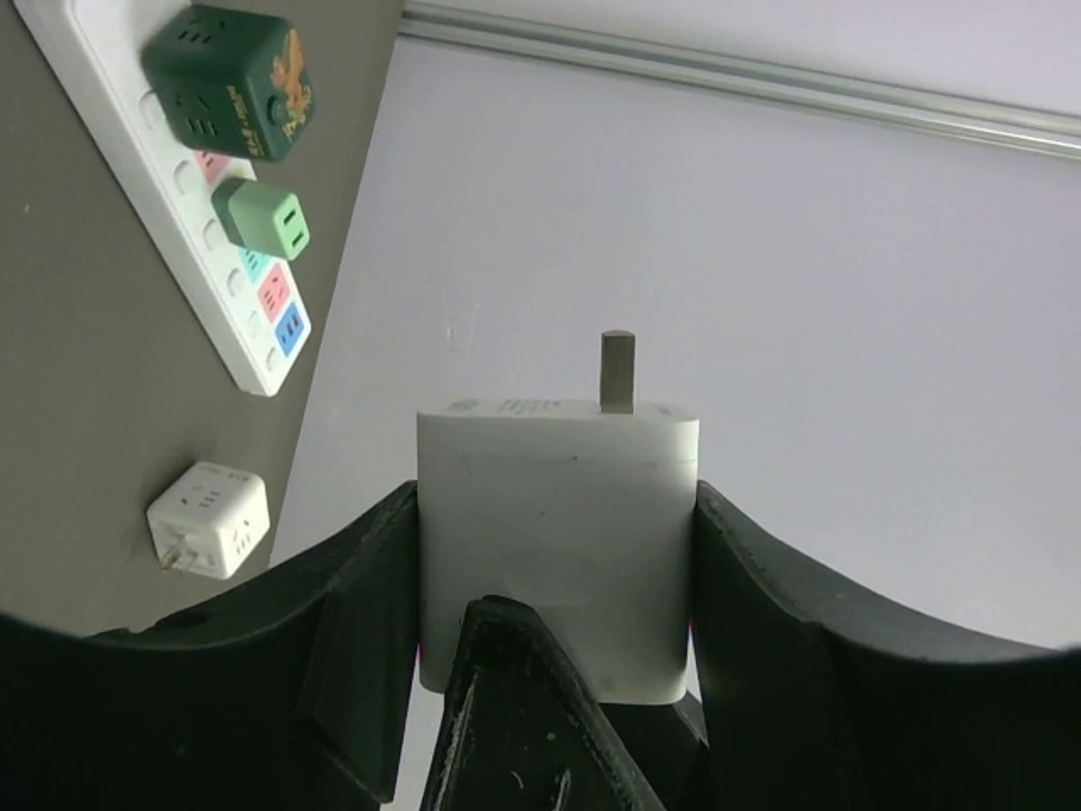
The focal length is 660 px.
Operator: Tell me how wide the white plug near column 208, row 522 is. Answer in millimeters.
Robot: 82 millimeters
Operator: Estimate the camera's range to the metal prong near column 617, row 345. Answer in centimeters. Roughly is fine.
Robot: 13 centimeters
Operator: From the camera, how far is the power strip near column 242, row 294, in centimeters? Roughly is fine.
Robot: 45 centimeters
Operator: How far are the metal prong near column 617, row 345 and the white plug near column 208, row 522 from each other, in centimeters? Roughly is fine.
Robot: 40 centimeters
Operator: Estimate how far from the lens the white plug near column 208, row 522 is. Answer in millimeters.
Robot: 441 millimeters
